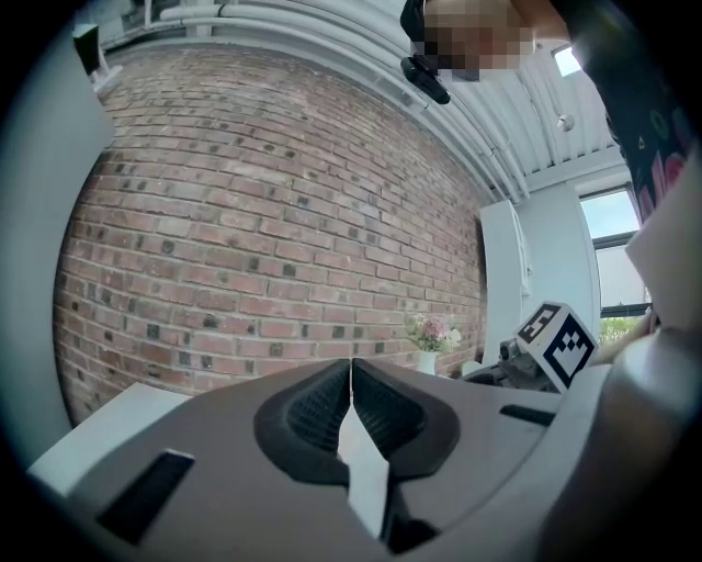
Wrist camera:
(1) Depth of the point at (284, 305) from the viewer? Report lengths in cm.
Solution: 48 cm.
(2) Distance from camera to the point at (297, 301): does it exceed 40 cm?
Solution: Yes.
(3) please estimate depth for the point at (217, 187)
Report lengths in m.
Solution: 0.40 m.
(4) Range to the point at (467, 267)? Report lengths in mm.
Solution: 1045 mm.
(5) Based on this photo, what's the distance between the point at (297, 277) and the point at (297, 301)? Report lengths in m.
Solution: 0.08 m.
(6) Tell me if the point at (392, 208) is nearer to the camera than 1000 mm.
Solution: Yes.
